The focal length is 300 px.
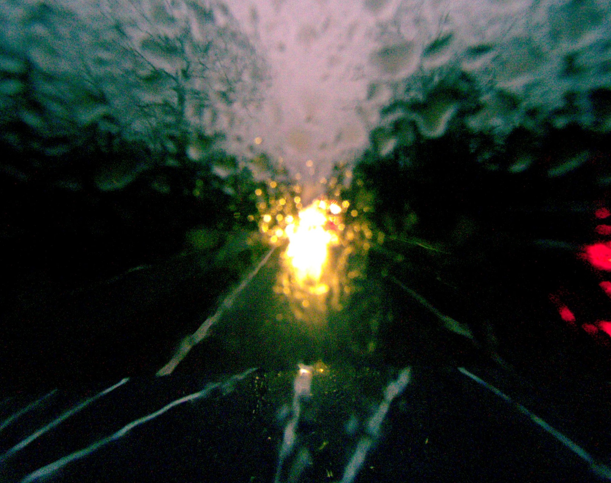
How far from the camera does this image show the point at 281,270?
9127mm

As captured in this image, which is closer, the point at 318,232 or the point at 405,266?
the point at 405,266

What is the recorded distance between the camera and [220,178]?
4819cm

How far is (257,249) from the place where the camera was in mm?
14408

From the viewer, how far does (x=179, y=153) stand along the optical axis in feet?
110

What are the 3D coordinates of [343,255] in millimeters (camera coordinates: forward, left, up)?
(11572, -1467, -517)

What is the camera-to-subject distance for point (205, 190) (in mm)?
40683

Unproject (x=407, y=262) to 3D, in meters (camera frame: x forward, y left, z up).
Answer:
(10.09, -3.37, -0.67)

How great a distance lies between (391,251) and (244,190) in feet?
125

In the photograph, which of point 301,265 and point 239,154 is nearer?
point 301,265

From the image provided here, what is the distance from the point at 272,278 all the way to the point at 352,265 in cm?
268

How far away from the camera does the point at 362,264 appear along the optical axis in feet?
31.5

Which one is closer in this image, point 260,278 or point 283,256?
point 260,278

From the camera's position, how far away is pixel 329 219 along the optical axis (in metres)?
51.1

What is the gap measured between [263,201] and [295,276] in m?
55.0

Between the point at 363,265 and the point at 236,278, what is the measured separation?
3.93 m

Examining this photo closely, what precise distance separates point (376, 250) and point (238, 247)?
23.7ft

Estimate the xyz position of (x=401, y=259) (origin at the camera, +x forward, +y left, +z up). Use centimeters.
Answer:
(1035, -327, -59)

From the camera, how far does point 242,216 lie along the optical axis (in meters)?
43.9

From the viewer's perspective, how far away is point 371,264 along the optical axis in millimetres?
9496

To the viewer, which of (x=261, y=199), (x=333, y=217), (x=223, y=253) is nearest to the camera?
(x=223, y=253)

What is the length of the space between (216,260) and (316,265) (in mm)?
4282

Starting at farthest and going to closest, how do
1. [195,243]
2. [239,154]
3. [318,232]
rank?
[239,154] > [318,232] > [195,243]
